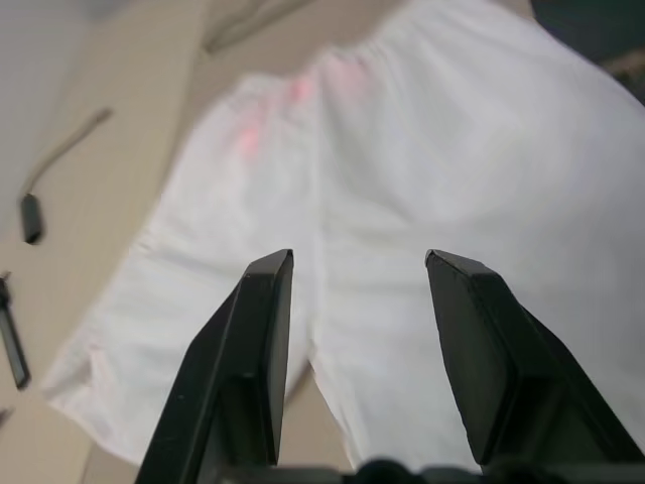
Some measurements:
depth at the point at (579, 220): 21 cm
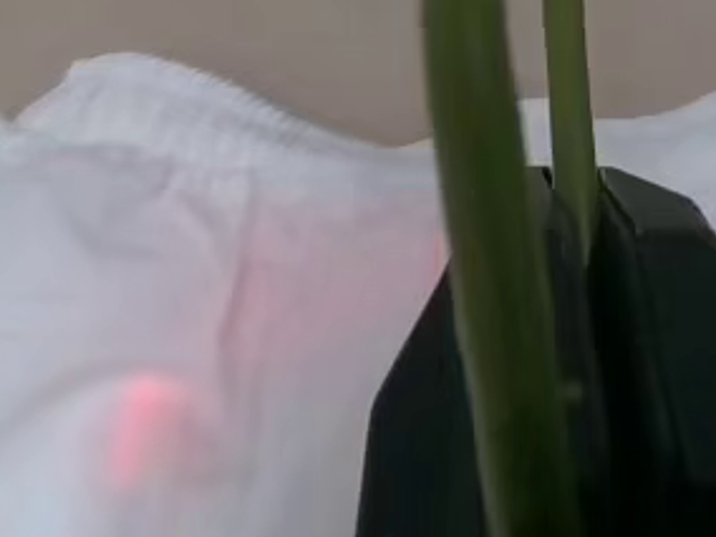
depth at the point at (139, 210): 22 cm
